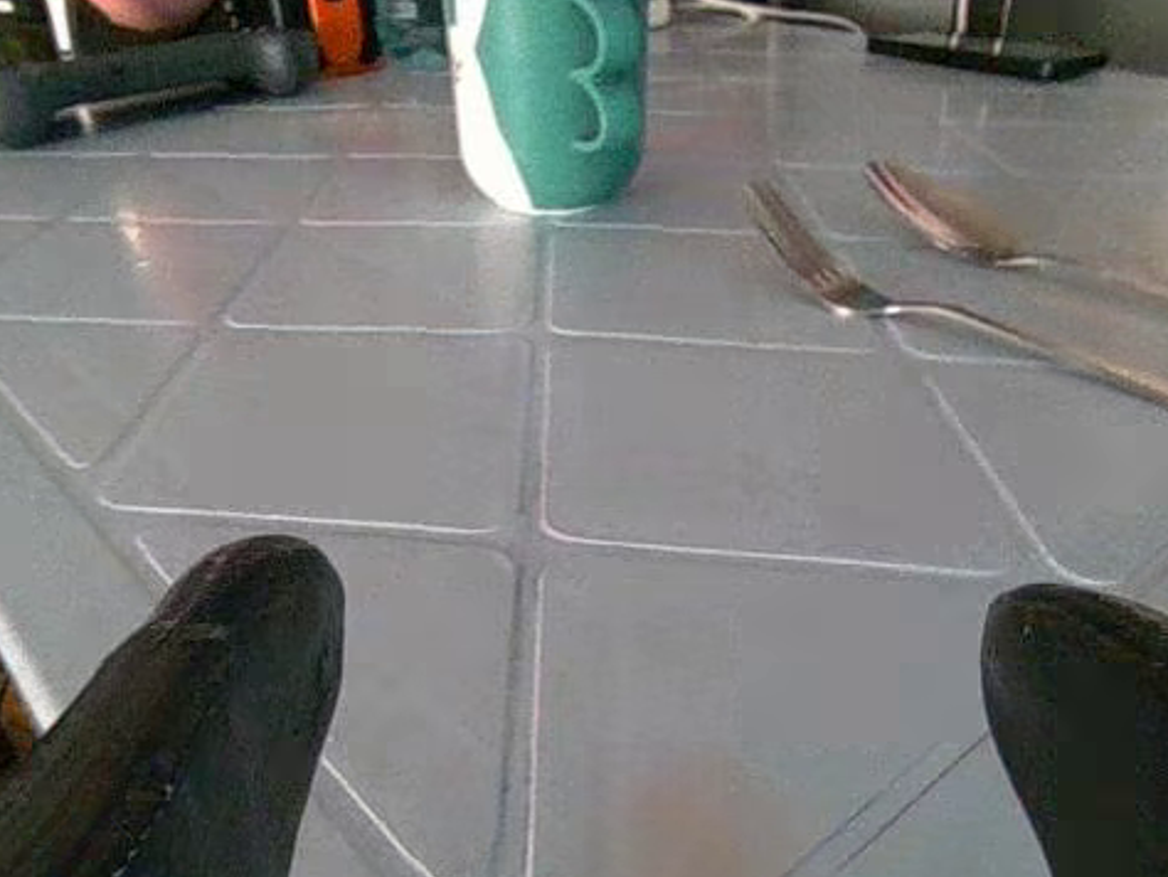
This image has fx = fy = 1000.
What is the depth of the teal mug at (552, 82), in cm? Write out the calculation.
Actual span ≈ 7.0 cm
Edges: (454, 82), (644, 82)
Span in pixels = 644 - 454 = 190 px
Depth = focal length * actual span / span in pixels = 1000 * 7.0 / 190 = 36.8 cm
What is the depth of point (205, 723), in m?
0.07
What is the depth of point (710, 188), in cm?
42.2
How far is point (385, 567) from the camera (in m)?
0.21
